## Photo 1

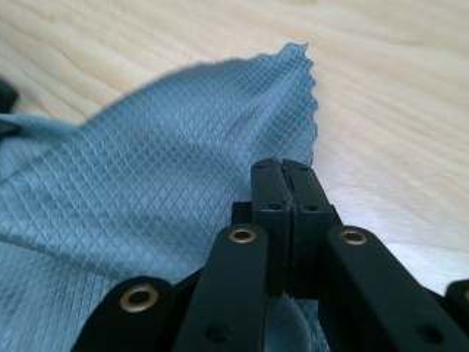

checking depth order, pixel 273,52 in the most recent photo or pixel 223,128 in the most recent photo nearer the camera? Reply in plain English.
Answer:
Should be pixel 223,128 in the most recent photo.
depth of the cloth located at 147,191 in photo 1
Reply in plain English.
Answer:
10.0 centimeters.
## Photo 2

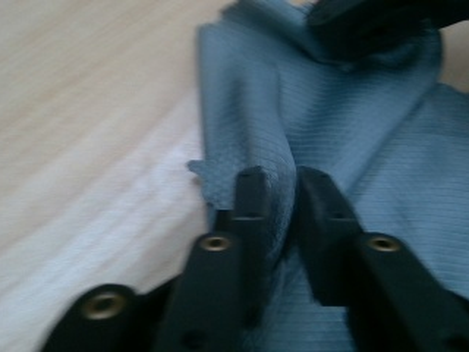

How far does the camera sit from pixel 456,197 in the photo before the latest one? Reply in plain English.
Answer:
The camera is 12.9 centimeters from pixel 456,197 in the photo before the latest one.
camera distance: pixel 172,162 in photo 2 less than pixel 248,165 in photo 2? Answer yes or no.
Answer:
no
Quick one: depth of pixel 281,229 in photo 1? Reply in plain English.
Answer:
Its depth is about 7.6 centimeters.
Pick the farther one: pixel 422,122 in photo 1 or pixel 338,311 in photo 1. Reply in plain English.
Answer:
I'd go with pixel 422,122 in photo 1.
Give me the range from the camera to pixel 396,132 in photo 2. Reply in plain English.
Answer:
12.8 centimeters.
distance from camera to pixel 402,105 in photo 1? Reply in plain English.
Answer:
That's 15.0 centimeters.
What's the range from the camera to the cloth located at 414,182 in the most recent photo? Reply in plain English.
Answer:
Maybe 11.8 centimeters.
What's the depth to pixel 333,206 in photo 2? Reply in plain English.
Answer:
7.9 centimeters from the camera.
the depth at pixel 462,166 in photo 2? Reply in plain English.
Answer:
Looks like 12.6 centimeters.
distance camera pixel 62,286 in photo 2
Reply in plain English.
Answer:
11.4 centimeters from the camera.
